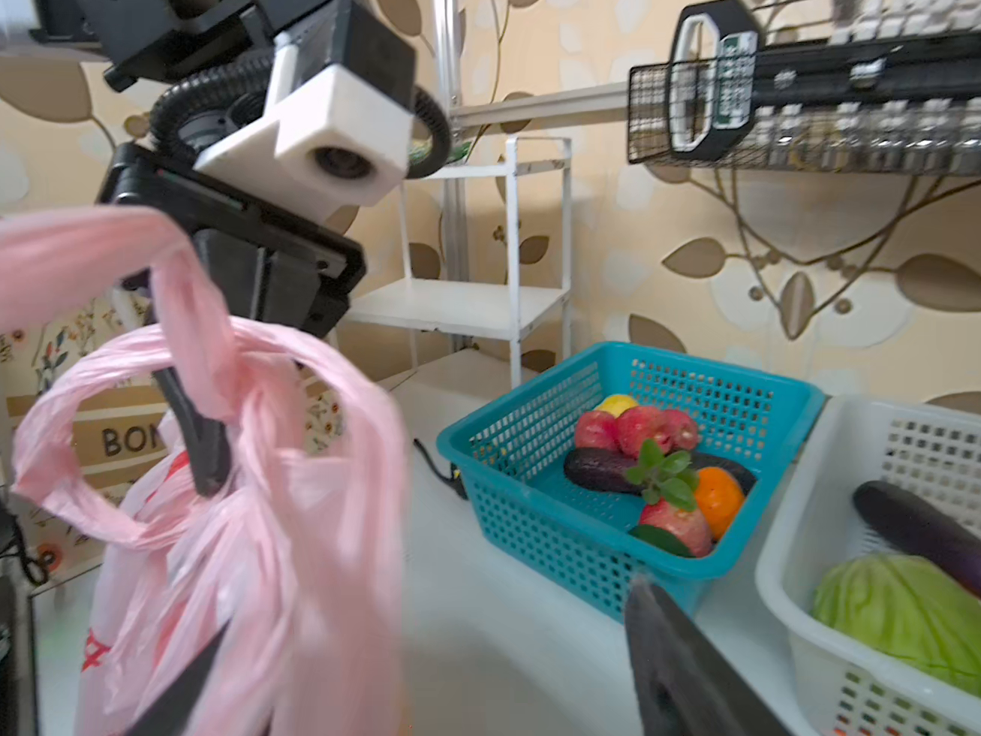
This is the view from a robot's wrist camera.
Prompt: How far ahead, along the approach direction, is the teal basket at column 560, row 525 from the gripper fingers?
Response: About 227 mm

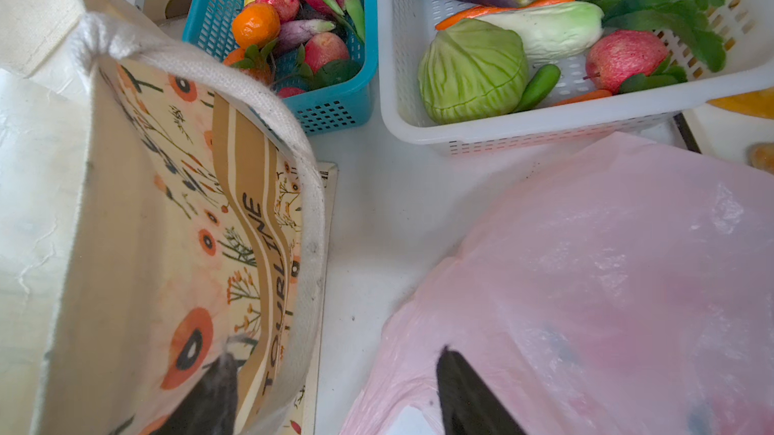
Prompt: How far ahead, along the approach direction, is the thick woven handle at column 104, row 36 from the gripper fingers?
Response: About 69 mm

